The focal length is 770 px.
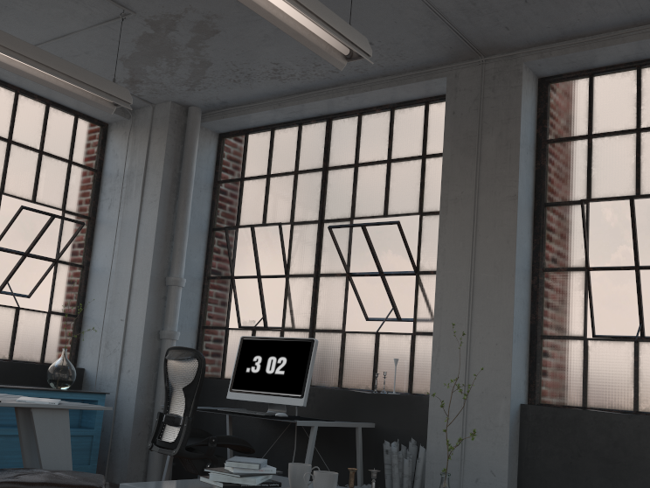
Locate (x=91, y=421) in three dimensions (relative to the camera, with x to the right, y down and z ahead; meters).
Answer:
(-1.86, 1.41, 6.10)

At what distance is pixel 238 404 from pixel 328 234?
158 centimetres

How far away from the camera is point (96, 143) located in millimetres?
7130

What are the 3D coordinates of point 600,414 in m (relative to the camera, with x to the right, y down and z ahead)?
(1.66, 1.03, 4.71)

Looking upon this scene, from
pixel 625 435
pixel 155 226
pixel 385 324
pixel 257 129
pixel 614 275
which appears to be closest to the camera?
pixel 625 435

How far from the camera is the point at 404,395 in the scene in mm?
5477

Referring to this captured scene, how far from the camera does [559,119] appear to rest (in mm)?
5406

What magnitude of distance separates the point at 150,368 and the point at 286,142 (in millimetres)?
2265

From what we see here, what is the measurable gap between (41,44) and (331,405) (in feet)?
11.4

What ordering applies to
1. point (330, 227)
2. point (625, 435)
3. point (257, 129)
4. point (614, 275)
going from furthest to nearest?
point (257, 129) > point (330, 227) > point (614, 275) > point (625, 435)

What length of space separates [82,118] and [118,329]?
6.46ft

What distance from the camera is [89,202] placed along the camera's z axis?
7.03m

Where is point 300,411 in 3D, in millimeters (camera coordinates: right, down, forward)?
(-193, 1290, 5953)

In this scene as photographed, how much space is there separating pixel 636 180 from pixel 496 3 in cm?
144

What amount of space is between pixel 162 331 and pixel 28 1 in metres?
2.78

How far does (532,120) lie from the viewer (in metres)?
5.40

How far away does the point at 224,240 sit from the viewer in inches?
275

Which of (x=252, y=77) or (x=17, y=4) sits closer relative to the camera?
(x=17, y=4)

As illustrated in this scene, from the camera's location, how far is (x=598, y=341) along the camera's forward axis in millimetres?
4958

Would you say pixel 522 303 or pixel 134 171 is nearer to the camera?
pixel 522 303

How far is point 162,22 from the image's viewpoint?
5288 millimetres

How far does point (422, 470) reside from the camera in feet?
16.8

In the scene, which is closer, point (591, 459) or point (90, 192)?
point (591, 459)
